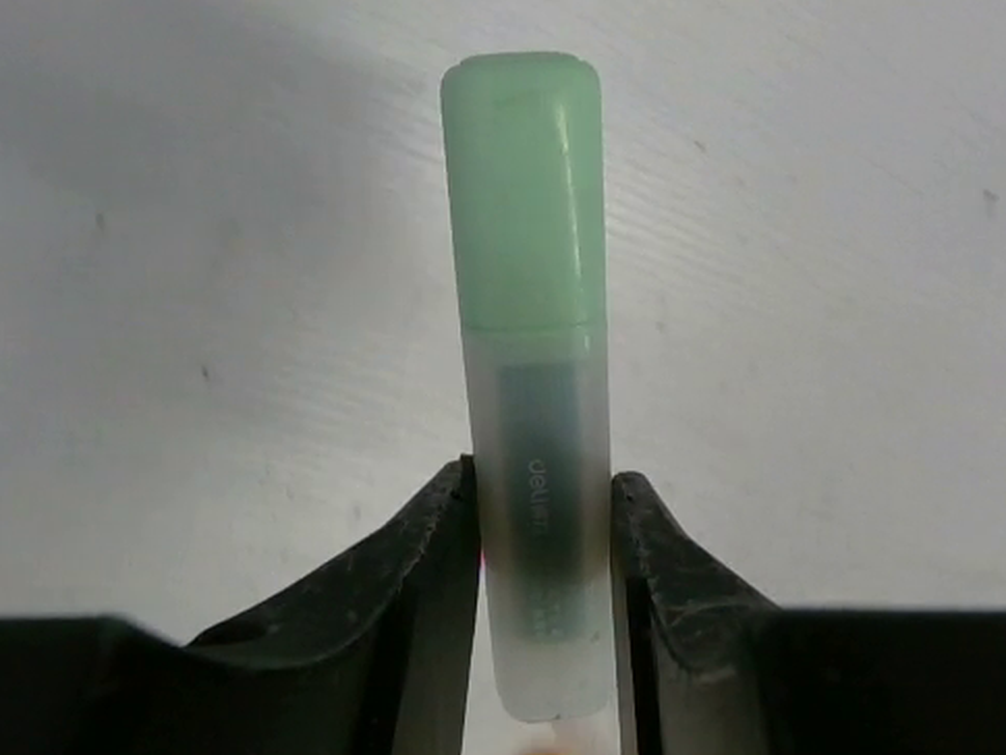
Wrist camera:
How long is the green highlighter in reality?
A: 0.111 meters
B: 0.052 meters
A
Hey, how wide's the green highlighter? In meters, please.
0.022 meters
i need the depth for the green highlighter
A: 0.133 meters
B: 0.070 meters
A
